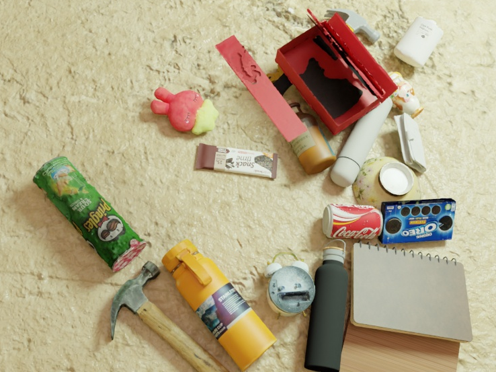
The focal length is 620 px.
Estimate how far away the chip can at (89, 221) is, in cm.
107.2
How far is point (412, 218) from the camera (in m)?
1.188
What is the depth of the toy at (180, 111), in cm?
121.8
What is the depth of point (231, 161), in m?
1.204
